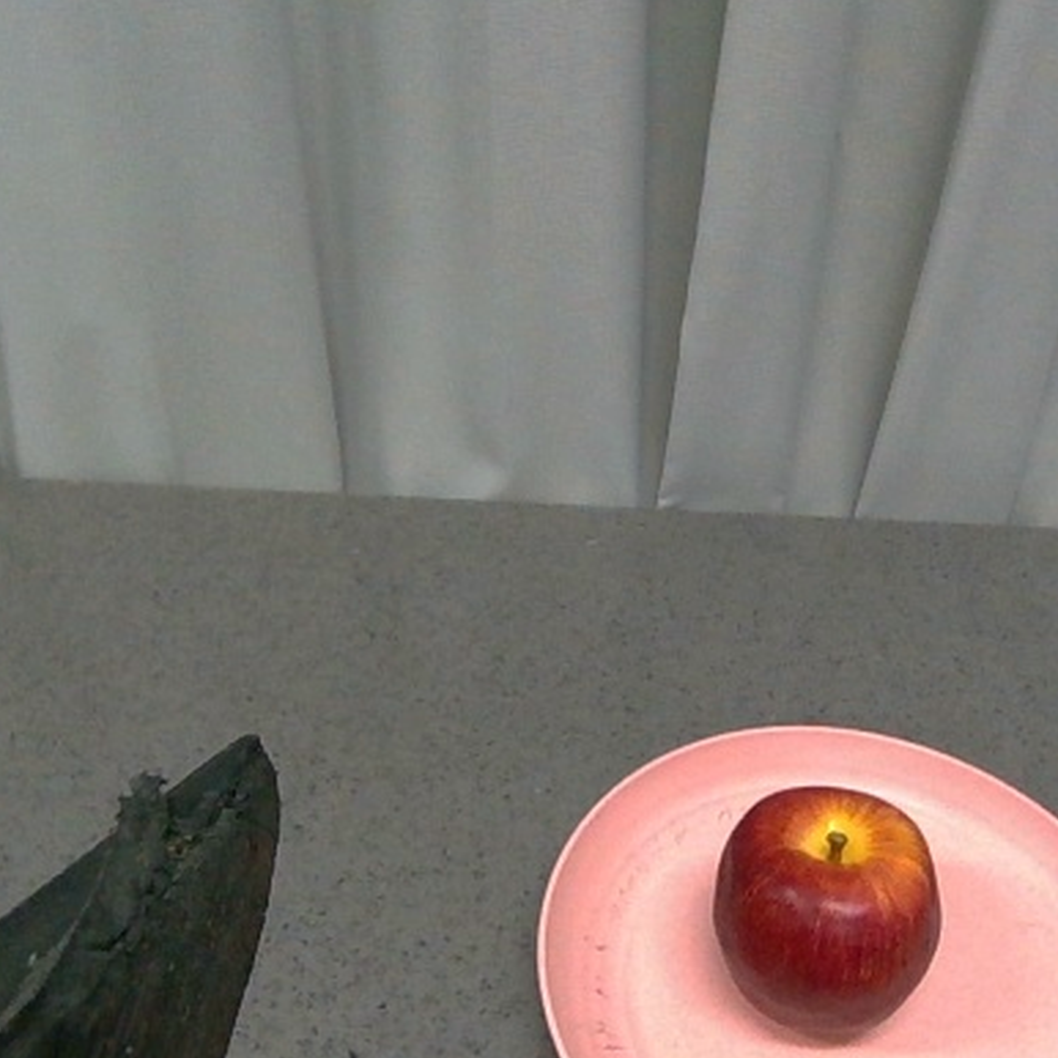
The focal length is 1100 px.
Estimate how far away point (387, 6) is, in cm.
54.7
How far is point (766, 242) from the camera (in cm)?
59.7
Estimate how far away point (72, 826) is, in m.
0.458
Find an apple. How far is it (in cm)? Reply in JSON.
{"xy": [826, 905], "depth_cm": 34.8}
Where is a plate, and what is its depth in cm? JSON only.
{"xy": [1034, 1053], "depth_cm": 38.2}
